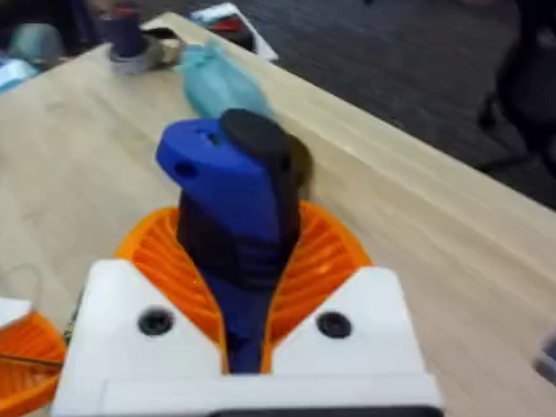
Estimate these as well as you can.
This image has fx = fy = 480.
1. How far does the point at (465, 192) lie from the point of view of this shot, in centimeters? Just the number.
63
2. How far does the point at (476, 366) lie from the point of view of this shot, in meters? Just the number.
0.48
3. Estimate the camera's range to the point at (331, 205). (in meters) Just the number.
0.63
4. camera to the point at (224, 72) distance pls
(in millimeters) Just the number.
743
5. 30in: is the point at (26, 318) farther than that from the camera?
no
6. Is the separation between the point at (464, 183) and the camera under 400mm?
no
